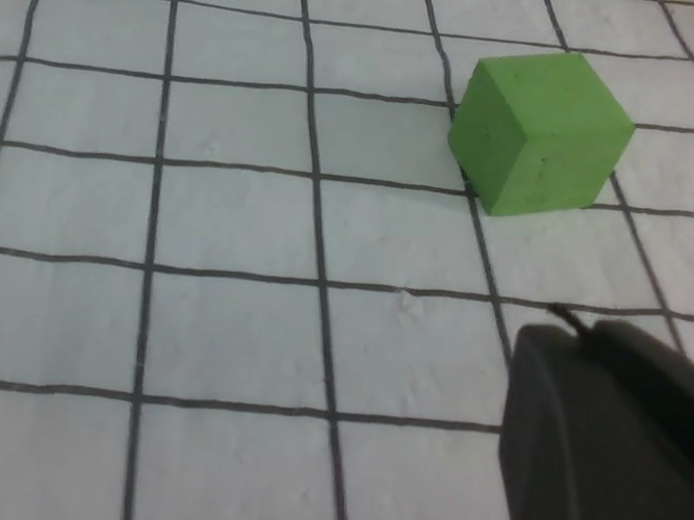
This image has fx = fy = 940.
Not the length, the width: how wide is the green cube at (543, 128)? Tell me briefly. I'd say 5.7 cm.
